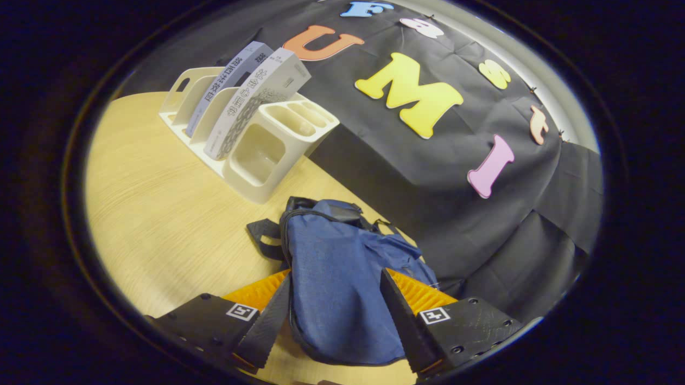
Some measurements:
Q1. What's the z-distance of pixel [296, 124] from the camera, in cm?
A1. about 31.2cm

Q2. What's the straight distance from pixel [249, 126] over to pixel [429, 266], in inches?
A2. about 36.6in

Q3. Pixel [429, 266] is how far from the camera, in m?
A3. about 0.741m

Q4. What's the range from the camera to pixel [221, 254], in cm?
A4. about 16.7cm

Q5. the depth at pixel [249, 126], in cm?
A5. about 22.5cm

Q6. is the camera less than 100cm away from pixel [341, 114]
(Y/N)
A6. Y

